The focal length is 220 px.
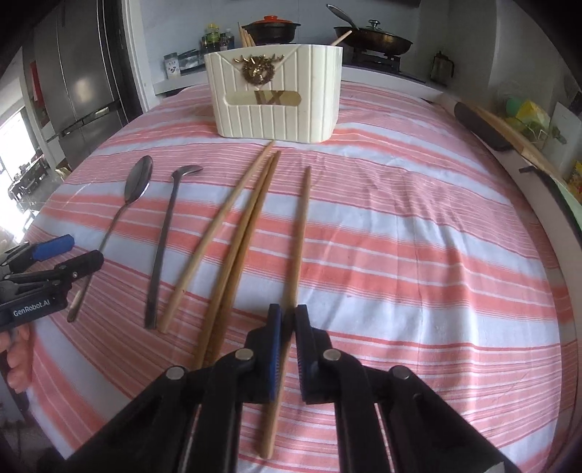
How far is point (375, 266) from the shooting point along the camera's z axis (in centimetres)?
14.4

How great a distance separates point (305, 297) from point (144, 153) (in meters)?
0.31

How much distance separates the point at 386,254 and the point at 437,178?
5.85 inches

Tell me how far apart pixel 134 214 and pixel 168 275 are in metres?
0.10

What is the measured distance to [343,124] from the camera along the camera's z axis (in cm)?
28.1

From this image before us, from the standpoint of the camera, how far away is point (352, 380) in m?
0.06

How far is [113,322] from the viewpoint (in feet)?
0.39

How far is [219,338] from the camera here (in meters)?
0.12

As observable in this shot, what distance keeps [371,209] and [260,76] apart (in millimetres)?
184

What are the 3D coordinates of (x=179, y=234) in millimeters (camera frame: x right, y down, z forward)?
(-87, -14, 165)

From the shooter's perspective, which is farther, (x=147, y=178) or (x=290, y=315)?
(x=147, y=178)

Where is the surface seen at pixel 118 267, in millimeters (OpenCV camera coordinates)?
(-140, 14, 147)

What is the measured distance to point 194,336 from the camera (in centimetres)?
11.7

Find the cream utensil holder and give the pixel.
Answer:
(276, 95)

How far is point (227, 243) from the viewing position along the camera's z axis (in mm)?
159

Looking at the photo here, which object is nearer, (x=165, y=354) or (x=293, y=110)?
(x=165, y=354)

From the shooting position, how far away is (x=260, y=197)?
0.19 metres

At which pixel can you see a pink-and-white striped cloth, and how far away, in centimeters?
[418, 237], 15.8 centimeters

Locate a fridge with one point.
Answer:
[73, 80]

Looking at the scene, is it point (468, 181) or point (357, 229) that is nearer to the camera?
point (357, 229)
